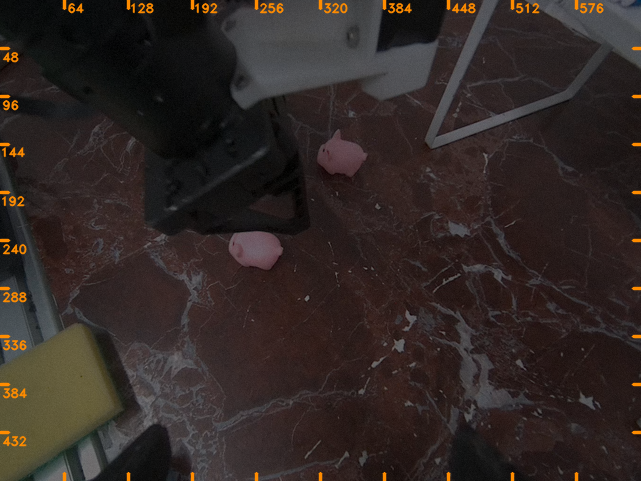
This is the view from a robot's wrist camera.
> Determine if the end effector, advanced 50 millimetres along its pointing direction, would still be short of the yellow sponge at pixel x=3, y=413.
yes
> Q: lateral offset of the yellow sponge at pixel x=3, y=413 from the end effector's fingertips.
left: 199 millimetres
